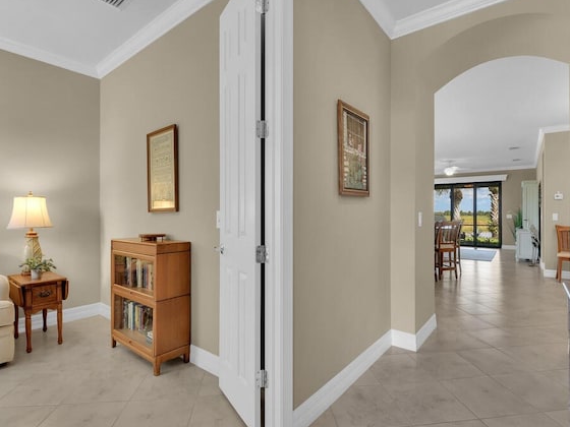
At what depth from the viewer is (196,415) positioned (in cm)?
184

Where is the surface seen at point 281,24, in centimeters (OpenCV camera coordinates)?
(-1, -93, 158)

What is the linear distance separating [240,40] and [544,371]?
3.06 metres

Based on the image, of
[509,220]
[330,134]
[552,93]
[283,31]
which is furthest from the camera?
[509,220]

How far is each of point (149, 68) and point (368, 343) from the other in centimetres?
308

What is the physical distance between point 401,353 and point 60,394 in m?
2.46

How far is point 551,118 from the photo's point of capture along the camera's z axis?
534 cm

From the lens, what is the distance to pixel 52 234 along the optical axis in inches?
134

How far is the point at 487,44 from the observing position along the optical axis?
257cm

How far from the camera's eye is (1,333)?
2423mm

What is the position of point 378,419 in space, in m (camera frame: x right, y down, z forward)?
(0.53, 1.16, 1.78)

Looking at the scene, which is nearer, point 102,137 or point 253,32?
point 253,32

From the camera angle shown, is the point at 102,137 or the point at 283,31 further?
the point at 102,137

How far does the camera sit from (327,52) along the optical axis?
199 centimetres

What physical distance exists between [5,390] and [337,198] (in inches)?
98.3

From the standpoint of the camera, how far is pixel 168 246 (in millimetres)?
2384

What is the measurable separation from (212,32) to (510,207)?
11484mm

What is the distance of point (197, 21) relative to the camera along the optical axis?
253 cm

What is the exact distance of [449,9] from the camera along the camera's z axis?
96.7 inches

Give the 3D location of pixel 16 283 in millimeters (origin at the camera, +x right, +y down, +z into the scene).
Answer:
(-2258, 589, 2754)

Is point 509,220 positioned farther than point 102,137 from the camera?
Yes

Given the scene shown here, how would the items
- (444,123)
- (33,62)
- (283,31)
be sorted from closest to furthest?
(283,31), (33,62), (444,123)

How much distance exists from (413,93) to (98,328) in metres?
3.71
